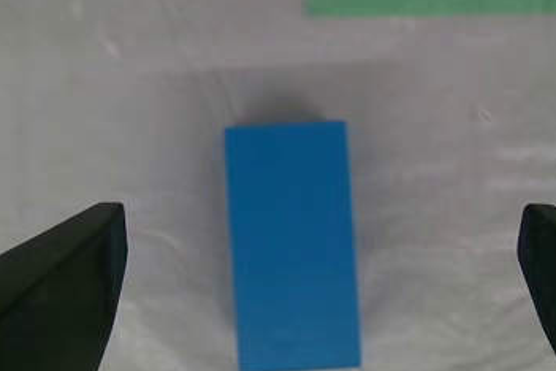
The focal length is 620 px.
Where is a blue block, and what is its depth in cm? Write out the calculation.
Position in the image: (287, 170)
Edge pixels: (285, 125), (300, 369)
Apparent size = √((300 − 285)² + (369 − 125)²) = 244 px
Real size ≈ 7.8 cm
Depth = focal length × real size / apparent size = 620 × 7.8 / 244 = 19.8 cm
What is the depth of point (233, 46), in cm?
23.6
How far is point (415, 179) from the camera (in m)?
0.236
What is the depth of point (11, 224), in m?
0.232
